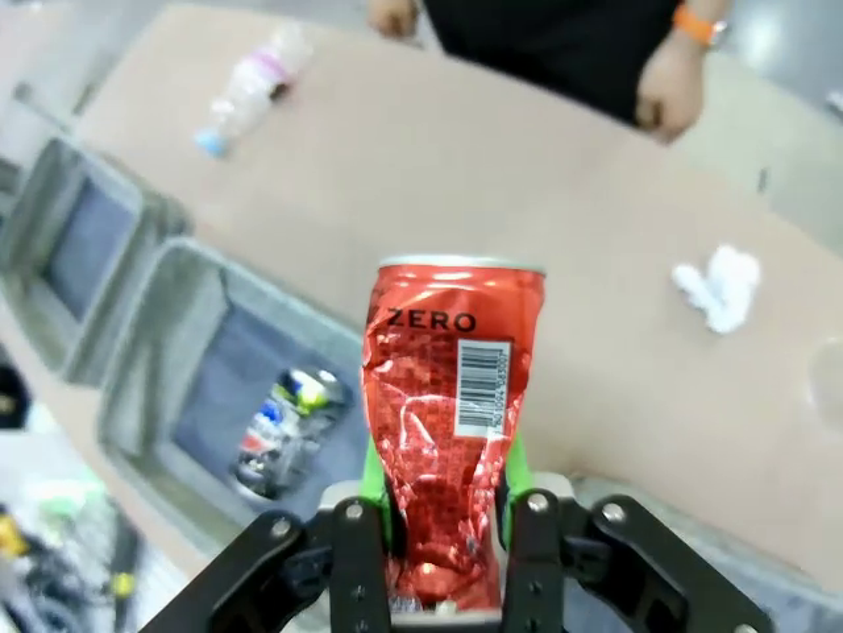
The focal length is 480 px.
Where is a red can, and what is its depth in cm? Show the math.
Location: (455, 394)
Edges: (366, 420), (512, 441)
Apparent size = √((512 - 366)² + (441 - 420)²) = 148 px
Real size ≈ 3.6 cm
Depth = focal length · real size / apparent size = 480 · 3.6 / 148 = 11.7 cm
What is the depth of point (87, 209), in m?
0.53
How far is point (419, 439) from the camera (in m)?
0.12
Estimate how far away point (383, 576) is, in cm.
8.7
